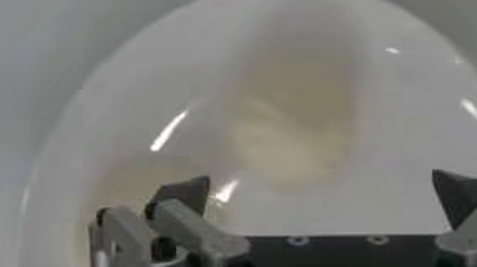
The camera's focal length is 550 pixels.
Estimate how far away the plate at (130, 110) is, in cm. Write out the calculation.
Physical span ≈ 27.5 cm
Edge pixels: (22, 221), (468, 63)
Span in pixels = sqrt((468 - 22)^2 + (221 - 63)^2) = 473 px
Depth = focal length * physical span / span in pixels = 550 * 27.5 / 473 = 32.0 cm
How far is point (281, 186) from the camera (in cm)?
34.2
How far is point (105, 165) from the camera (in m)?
0.309
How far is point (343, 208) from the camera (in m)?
0.352
